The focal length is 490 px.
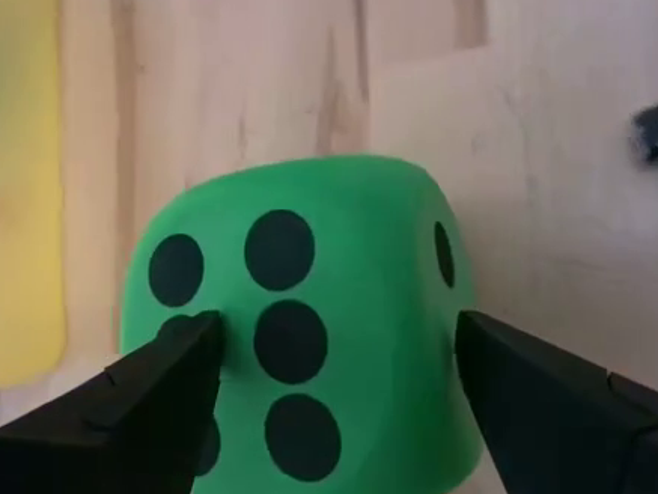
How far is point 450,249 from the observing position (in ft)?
0.417

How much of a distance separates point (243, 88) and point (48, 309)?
0.145m

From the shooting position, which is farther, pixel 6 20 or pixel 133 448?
pixel 6 20

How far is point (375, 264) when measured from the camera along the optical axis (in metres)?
0.096

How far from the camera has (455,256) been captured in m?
0.129

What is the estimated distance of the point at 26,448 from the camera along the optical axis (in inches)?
1.59

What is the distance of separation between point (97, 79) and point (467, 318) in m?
0.225

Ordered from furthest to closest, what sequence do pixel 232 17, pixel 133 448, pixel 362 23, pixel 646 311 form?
pixel 232 17, pixel 362 23, pixel 646 311, pixel 133 448

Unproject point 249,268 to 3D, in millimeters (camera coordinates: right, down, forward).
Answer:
(-17, 5, 102)

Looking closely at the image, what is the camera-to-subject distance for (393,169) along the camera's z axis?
0.112 m

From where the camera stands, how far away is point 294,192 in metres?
0.101

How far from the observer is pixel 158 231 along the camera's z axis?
114 millimetres

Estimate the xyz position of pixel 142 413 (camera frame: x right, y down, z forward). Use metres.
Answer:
(-0.025, 0.022, 0.063)

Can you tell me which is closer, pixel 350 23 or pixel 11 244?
pixel 350 23

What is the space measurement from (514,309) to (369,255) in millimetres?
80

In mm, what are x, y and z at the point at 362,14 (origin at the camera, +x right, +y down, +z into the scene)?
(12, -87, 183)

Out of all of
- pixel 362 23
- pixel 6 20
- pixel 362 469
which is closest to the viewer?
pixel 362 469

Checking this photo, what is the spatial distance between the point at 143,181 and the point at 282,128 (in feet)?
0.248

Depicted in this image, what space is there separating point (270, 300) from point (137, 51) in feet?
0.610

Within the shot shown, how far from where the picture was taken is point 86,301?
234mm

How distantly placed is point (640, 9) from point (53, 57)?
267 mm

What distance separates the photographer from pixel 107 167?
0.234m

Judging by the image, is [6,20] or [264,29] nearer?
[264,29]
